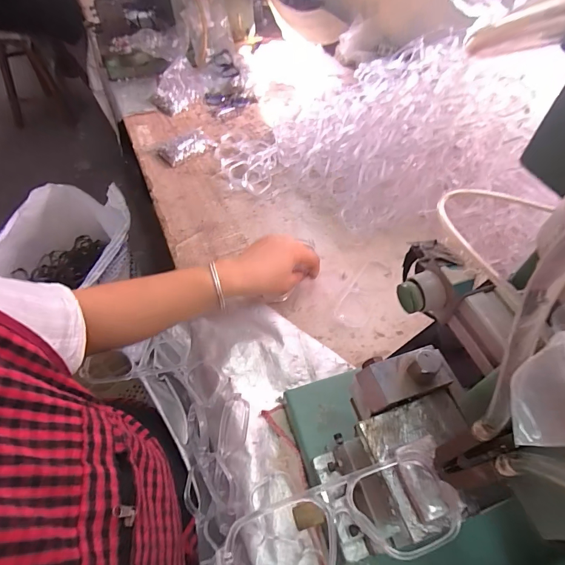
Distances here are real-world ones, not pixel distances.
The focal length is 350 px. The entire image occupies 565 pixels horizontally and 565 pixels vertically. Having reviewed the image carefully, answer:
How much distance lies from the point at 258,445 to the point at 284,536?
0.092 meters

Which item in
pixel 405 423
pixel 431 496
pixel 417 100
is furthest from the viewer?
pixel 417 100

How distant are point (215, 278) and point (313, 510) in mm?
268

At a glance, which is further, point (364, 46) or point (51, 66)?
point (51, 66)

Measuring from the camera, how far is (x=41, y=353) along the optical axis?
26.5 centimetres

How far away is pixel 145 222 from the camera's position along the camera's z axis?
1936mm

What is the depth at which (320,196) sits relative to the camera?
689 mm

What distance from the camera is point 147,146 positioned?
0.783 meters

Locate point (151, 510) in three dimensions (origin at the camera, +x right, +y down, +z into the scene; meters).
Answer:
(-0.114, 0.199, 0.304)

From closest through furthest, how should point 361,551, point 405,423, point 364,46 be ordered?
point 405,423 < point 361,551 < point 364,46

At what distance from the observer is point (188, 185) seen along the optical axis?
707 mm

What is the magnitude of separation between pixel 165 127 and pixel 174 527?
2.650ft

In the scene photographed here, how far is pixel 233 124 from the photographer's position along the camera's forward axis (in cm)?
83.2

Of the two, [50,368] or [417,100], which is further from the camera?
[417,100]

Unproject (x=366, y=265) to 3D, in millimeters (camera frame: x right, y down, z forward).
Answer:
(141, -29, 588)

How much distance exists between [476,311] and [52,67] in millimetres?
2651

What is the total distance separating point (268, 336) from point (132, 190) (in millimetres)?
1842

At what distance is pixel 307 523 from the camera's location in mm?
303

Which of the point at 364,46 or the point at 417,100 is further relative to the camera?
the point at 364,46

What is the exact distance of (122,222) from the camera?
3.026 ft

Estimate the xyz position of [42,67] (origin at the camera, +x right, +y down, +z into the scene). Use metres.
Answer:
(-1.415, -1.268, 2.057)

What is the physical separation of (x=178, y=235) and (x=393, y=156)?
401 mm

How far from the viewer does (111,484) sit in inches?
10.11
